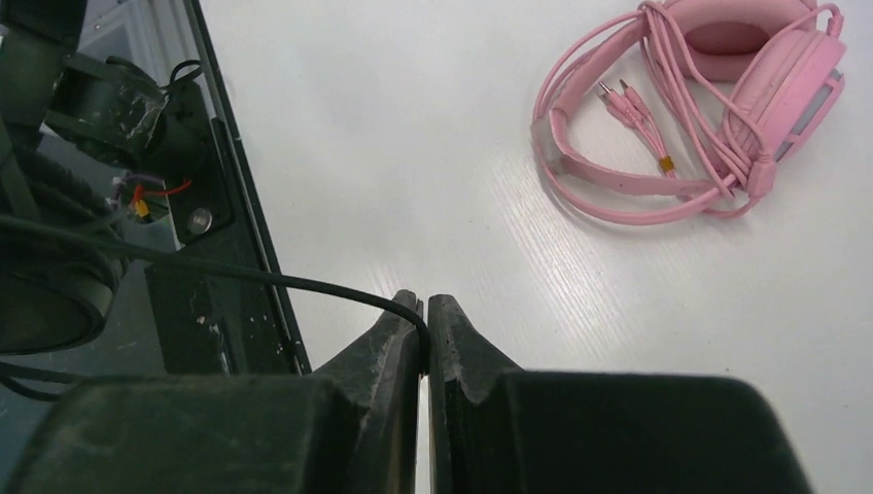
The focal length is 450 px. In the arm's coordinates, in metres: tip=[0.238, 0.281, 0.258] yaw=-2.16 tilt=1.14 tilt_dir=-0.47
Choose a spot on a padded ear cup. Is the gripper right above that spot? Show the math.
Padded ear cup: pixel (729, 26)
Going straight down, the gripper lands at: (501, 336)
Error right in the image ≈ 0.180 m
Error up in the image ≈ 0.214 m
Image right, in the arm's axes = (cos(yaw), sin(yaw)) = (cos(-2.16), sin(-2.16)) = (-0.556, -0.831)
Image up, in the arm's axes = (-sin(yaw), cos(yaw)) = (0.831, -0.556)
Move = error right × image right + error up × image up = 0.180 × (-0.556, -0.831) + 0.214 × (0.831, -0.556) = (0.078, -0.269) m
Target = tip + move = (0.238, 0.281) + (0.078, -0.269) = (0.316, 0.012) m
Distance to move = √(0.078² + (-0.269)²) = 0.280 m
Lined up (within 0.02 m)? 0.280 ≥ 0.02, so no
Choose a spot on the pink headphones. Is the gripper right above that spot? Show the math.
Pink headphones: pixel (695, 35)
Going straight down, the gripper lands at: (501, 336)
Error right in the image ≈ 0.163 m
Error up in the image ≈ 0.223 m
Image right, in the arm's axes = (cos(yaw), sin(yaw)) = (cos(-2.16), sin(-2.16)) = (-0.556, -0.831)
Image up, in the arm's axes = (-sin(yaw), cos(yaw)) = (0.831, -0.556)
Move = error right × image right + error up × image up = 0.163 × (-0.556, -0.831) + 0.223 × (0.831, -0.556) = (0.095, -0.259) m
Target = tip + move = (0.238, 0.281) + (0.095, -0.259) = (0.333, 0.022) m
Distance to move = √(0.095² + (-0.259)²) = 0.276 m
Lined up (within 0.02 m)? 0.276 ≥ 0.02, so no
